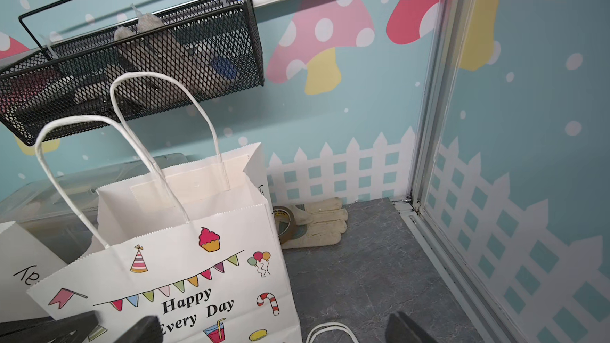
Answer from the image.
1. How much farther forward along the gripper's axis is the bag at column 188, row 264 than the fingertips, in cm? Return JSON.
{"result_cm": 10}
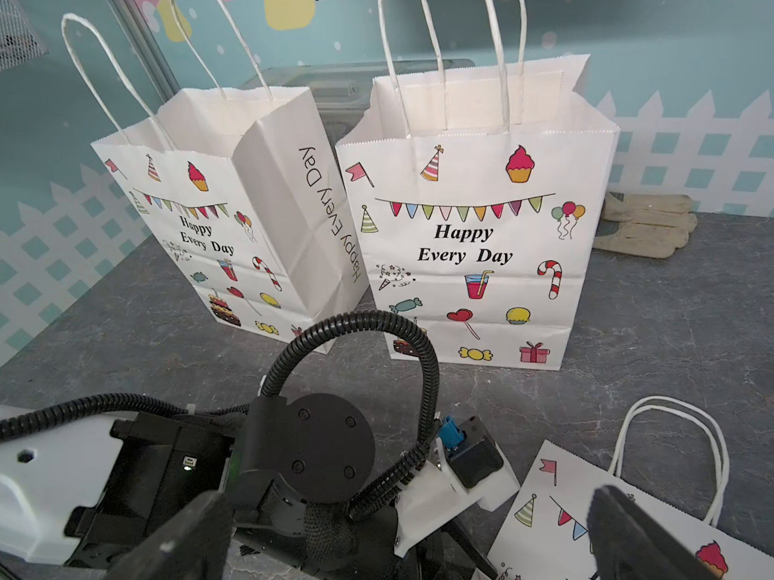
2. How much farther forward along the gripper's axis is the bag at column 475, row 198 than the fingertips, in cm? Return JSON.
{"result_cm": 25}
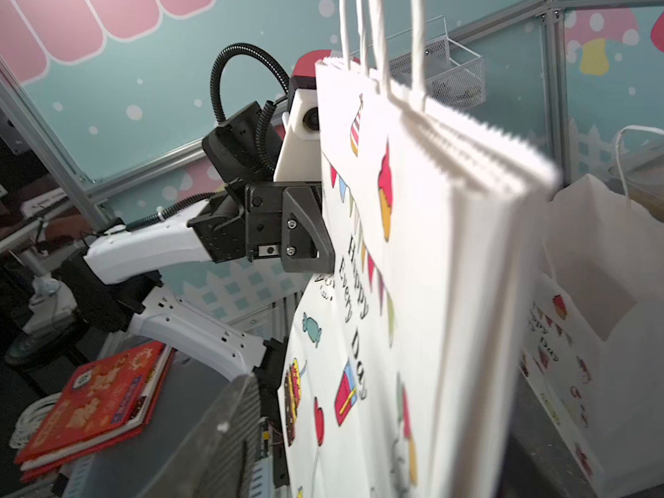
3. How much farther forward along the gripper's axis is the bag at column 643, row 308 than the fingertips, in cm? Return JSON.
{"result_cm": 18}
